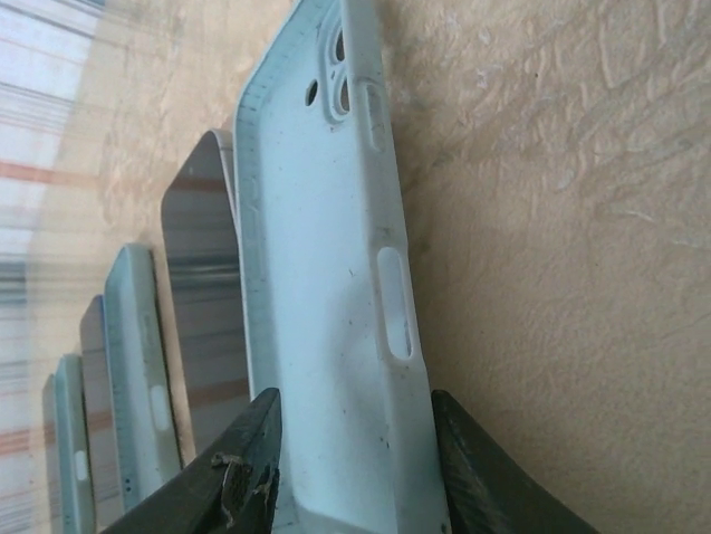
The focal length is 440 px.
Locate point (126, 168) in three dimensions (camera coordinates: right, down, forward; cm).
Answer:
(-15.6, -6.7, 29.7)

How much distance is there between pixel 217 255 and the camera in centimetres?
17.2

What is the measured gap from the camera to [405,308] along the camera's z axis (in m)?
0.09

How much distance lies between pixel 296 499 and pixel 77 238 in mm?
384

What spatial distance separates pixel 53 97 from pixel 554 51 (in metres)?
0.50

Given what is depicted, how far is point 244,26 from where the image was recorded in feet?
0.59

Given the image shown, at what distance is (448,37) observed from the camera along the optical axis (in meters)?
0.10

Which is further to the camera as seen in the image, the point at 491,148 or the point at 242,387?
the point at 242,387

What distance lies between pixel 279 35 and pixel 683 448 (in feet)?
0.48

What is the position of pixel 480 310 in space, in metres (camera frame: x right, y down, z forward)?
(0.027, 0.009, 0.097)

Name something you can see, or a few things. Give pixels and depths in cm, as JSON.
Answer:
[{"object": "table", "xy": [578, 223], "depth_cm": 8.2}, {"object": "empty phone case", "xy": [322, 245], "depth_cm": 12.4}]

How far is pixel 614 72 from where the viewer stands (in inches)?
3.07

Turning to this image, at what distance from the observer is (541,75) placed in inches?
3.45

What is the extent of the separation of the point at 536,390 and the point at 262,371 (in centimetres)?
8.2

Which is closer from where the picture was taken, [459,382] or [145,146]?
[459,382]

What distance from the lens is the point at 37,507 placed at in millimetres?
563

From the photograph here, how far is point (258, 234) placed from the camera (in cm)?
15.2

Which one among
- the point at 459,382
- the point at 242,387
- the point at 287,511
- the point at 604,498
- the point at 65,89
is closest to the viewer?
the point at 604,498
